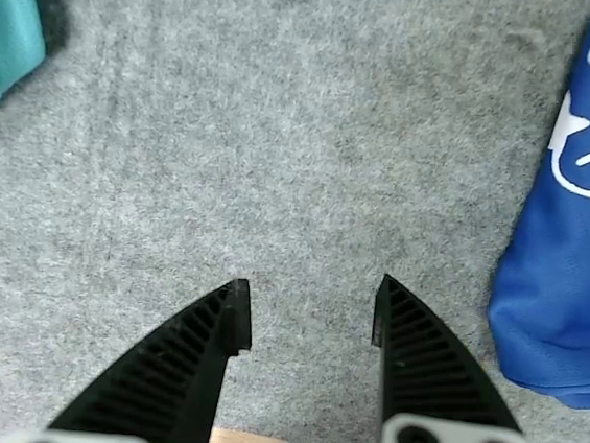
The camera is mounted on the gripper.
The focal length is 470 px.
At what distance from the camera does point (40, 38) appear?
I'd say 15.1 cm.
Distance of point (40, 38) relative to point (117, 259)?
The distance is about 9.8 cm.
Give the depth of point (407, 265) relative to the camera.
21.9 cm or so.
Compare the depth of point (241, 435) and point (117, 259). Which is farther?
I think point (241, 435).
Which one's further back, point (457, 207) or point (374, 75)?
It's point (457, 207).
